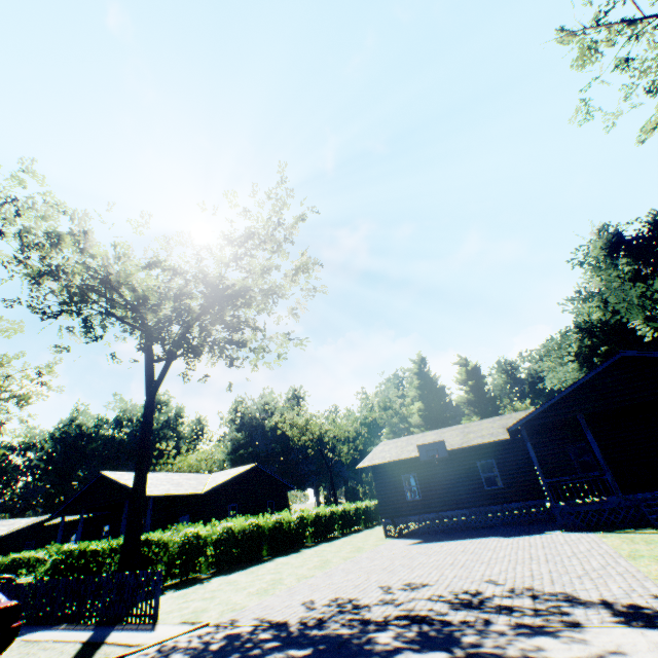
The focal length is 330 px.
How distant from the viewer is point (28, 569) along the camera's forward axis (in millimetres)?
37469

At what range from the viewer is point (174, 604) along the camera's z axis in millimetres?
11570

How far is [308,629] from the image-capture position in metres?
7.05

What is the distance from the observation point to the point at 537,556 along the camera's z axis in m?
10.5

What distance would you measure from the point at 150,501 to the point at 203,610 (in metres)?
14.0

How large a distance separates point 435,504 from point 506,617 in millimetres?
16381

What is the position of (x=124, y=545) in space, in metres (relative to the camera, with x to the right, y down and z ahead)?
(-8.10, 8.59, 13.05)

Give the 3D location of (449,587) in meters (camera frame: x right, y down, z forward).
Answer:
(3.16, 6.77, 8.61)

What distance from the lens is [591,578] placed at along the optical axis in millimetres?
7668

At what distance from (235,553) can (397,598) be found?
15883 millimetres

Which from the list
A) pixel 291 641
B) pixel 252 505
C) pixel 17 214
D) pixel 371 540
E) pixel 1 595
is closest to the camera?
pixel 291 641

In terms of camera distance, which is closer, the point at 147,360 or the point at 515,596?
the point at 515,596

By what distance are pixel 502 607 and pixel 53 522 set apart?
4091 cm

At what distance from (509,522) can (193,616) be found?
1748 cm

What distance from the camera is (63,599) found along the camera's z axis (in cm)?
1122

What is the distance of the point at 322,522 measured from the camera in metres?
27.7

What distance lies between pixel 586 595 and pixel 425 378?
52.0 m

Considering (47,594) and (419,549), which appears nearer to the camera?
(47,594)

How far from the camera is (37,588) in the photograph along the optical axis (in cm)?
1206

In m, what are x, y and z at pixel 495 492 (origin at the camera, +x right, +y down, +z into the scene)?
(10.01, 9.88, 19.83)

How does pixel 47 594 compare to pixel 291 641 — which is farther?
pixel 47 594

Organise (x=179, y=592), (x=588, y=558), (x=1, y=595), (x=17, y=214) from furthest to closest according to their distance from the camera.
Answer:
1. (x=17, y=214)
2. (x=179, y=592)
3. (x=588, y=558)
4. (x=1, y=595)

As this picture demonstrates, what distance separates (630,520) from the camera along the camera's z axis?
14523mm
